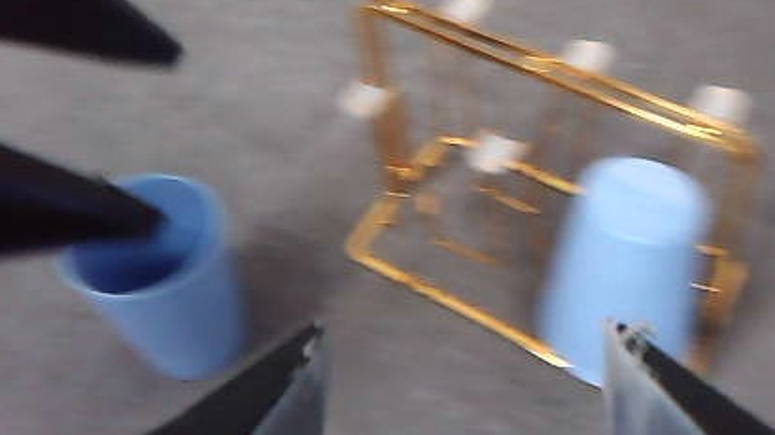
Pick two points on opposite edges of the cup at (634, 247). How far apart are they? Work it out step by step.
Physical span ≈ 12.6 cm
Edge pixels: (597, 385), (658, 162)
Span in the image = √((658 - 597)² + (385 - 162)²) = 231 px
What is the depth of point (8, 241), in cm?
21.9
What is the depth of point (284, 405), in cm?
10.2
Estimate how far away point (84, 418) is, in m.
0.49
